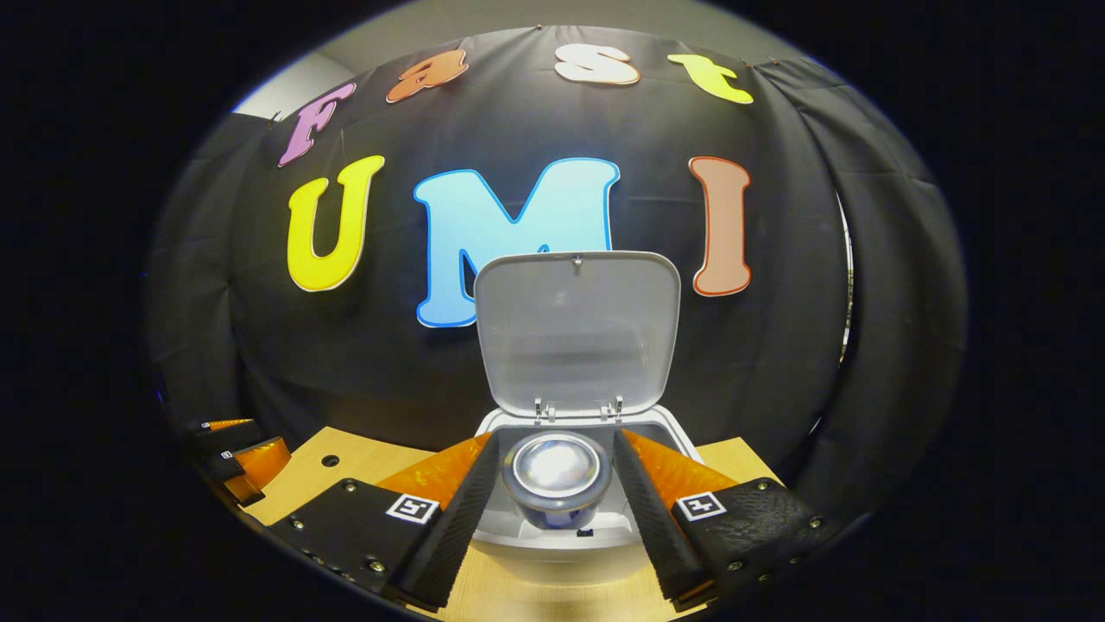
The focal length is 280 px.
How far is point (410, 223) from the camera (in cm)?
39.8
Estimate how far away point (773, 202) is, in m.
0.380
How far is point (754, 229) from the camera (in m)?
0.399
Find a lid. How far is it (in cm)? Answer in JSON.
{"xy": [577, 309], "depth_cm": 24.4}
